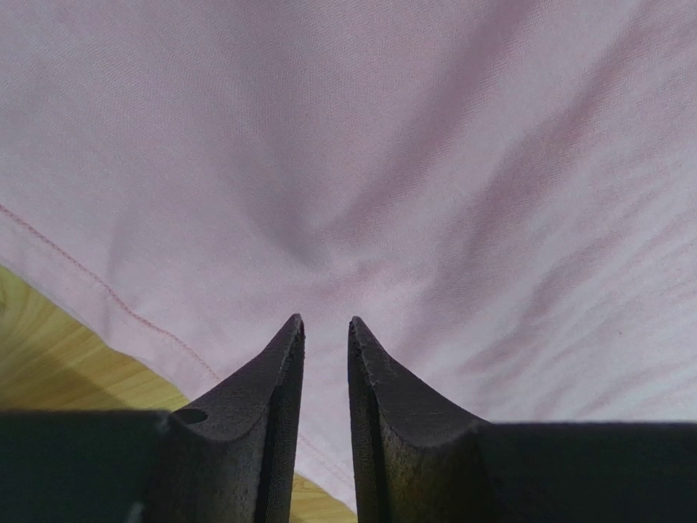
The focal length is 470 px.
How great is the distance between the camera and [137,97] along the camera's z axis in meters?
0.133

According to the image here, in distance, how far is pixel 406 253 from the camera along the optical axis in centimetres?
16.2

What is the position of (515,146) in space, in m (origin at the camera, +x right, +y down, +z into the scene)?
(0.047, -0.032, 0.135)

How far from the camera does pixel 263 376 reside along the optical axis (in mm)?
93

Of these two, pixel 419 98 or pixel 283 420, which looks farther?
pixel 419 98

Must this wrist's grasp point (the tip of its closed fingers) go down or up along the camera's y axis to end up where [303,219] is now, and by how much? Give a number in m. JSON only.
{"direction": "up", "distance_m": 0.034}

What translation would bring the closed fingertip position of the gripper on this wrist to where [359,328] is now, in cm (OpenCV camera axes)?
(1.0, -0.2, -2.0)

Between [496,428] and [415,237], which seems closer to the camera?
[496,428]

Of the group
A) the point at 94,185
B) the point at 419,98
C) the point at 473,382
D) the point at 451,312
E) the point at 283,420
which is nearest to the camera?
the point at 283,420

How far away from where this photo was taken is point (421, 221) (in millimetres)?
153

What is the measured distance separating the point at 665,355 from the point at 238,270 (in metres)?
0.167

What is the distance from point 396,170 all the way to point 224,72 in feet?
0.182

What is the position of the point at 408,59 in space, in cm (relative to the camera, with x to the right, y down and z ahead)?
(1.5, -5.1, 12.1)

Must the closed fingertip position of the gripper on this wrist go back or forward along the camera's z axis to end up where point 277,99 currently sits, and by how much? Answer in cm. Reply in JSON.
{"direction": "back", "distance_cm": 1.9}

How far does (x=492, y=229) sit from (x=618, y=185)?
0.122ft

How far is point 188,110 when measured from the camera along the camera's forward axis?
5.27 inches

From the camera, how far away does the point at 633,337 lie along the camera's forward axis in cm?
18.0

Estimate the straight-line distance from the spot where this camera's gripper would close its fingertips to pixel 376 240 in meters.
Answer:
0.034

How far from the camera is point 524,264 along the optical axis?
0.162m

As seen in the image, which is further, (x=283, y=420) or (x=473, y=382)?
(x=473, y=382)

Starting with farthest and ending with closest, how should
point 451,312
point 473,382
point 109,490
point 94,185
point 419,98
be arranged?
1. point 473,382
2. point 451,312
3. point 94,185
4. point 419,98
5. point 109,490

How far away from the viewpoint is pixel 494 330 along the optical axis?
0.603 feet

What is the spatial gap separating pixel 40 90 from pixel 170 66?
42 millimetres

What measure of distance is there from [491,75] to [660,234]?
7.6 centimetres

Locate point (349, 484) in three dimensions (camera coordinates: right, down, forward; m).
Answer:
(0.000, 0.134, 0.280)

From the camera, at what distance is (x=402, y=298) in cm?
17.6

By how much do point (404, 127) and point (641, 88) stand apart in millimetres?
60
